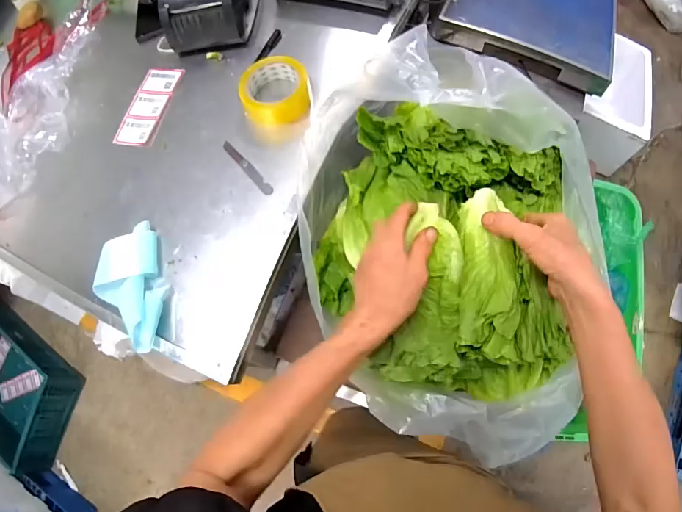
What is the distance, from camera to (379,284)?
41.3cm

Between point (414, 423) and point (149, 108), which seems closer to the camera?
point (414, 423)

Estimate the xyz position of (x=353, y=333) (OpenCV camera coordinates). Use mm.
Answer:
(11, 69, 401)

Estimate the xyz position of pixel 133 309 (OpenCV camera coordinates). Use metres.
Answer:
(-0.276, 0.066, 0.552)

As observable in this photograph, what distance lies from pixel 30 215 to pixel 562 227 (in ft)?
2.690

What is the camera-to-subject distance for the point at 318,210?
2.074ft

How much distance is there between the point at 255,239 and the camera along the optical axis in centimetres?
60.4

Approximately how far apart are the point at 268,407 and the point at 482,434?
25.1cm

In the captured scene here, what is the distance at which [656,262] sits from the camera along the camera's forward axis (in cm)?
137.5

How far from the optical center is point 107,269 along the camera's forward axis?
58.5 cm

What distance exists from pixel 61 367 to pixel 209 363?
112.4cm

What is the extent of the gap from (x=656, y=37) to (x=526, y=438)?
7.797 ft

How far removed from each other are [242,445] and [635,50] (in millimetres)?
1735

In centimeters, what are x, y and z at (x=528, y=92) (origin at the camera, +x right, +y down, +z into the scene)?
(21.6, -19.8, 47.7)

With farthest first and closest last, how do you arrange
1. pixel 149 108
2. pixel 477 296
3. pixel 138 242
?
1. pixel 149 108
2. pixel 138 242
3. pixel 477 296

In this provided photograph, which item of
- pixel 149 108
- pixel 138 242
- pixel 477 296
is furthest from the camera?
pixel 149 108

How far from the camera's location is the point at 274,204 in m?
0.623

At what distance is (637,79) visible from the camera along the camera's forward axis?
1.245 metres

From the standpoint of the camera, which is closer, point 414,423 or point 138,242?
point 414,423

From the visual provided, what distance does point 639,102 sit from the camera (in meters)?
1.225

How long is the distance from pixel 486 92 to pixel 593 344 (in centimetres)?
27.7

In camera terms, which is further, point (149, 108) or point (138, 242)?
point (149, 108)

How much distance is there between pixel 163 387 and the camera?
1419mm
